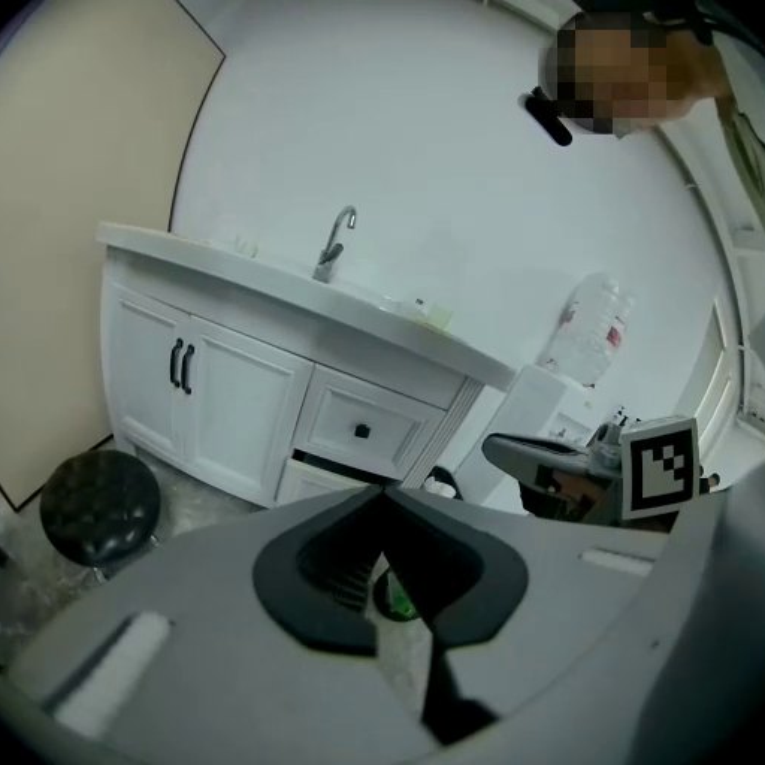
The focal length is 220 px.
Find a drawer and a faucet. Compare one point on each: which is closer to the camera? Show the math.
Drawer: at (354, 423), depth ≈ 46.9 cm
Faucet: at (327, 259), depth ≈ 64.5 cm
Compare the depths: 46.9 < 64.5
Answer: drawer
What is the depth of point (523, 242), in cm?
72.0
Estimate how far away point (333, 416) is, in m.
0.461
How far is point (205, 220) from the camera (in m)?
0.651
